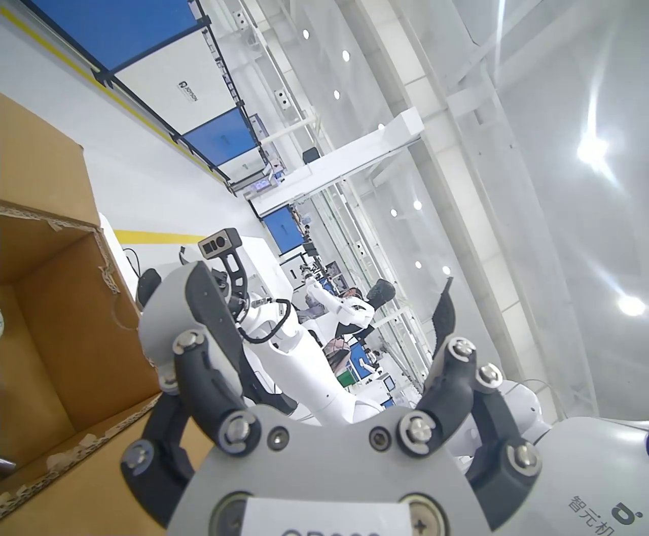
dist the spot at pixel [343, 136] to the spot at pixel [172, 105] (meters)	7.25
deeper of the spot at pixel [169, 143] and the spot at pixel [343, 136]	spot at pixel [343, 136]
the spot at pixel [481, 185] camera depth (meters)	7.80
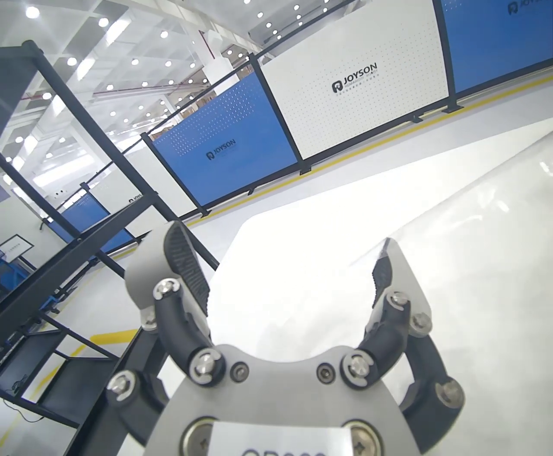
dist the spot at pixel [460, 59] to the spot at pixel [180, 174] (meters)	2.95
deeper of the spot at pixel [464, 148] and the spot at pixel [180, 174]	spot at pixel [180, 174]
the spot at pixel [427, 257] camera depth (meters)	0.19
